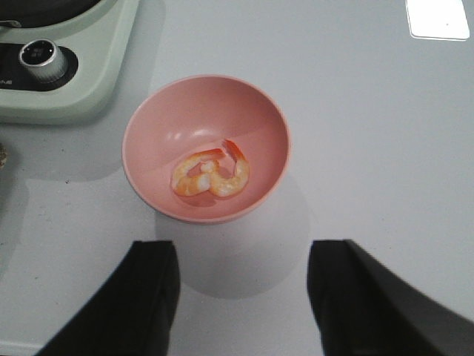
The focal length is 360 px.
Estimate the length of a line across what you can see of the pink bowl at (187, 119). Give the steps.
True span ~ 13.3 cm
Opposite edges: (122, 149), (289, 149)
Span in the image = 289 - 122 = 167 px
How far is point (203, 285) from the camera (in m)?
0.302
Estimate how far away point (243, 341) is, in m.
0.284
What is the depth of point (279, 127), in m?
0.306
